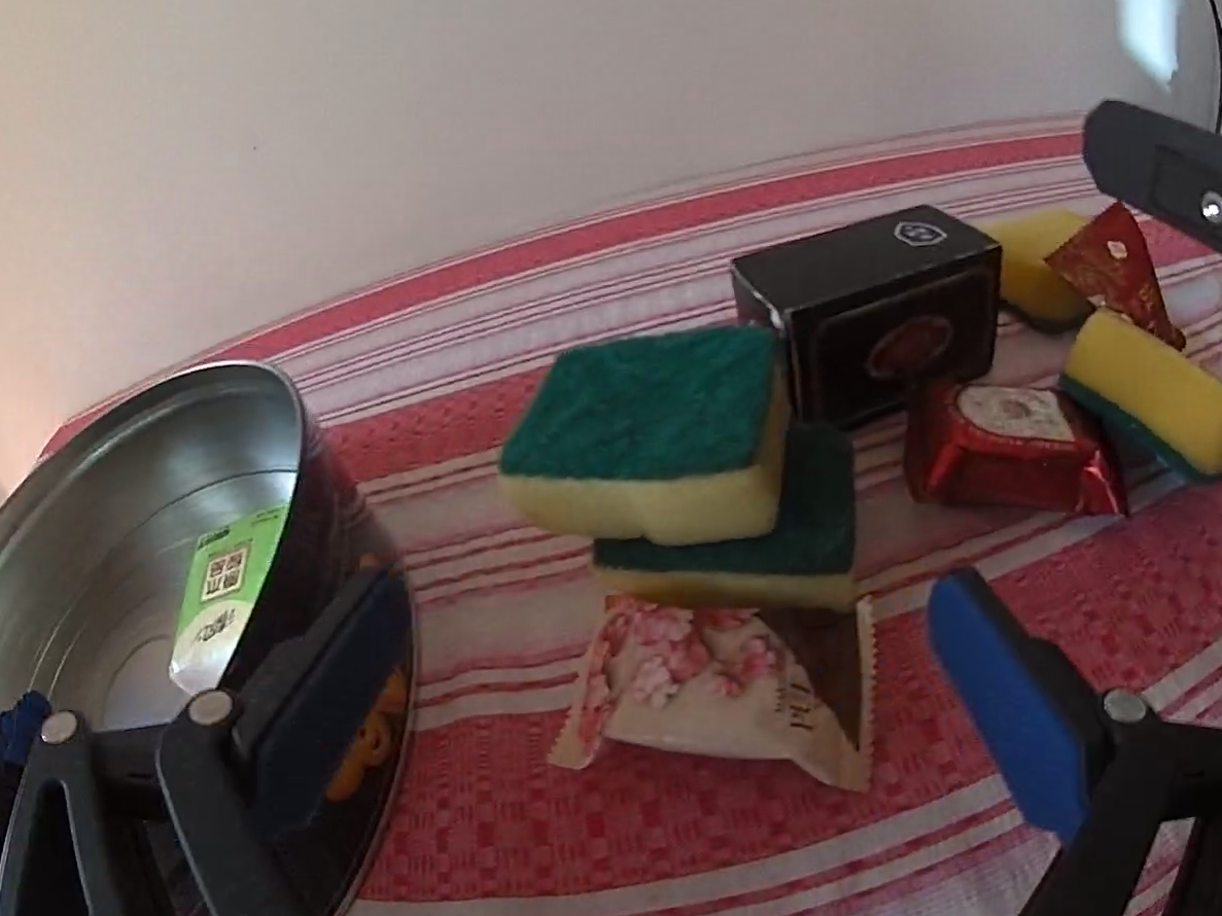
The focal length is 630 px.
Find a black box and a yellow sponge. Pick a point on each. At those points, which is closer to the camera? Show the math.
Black box: pixel (881, 305), depth ≈ 18.0 cm
Yellow sponge: pixel (1031, 286), depth ≈ 21.6 cm
Compare the depths: 18.0 < 21.6
Answer: black box
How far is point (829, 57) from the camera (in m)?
0.398
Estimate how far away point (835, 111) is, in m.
0.424
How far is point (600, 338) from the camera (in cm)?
30.0
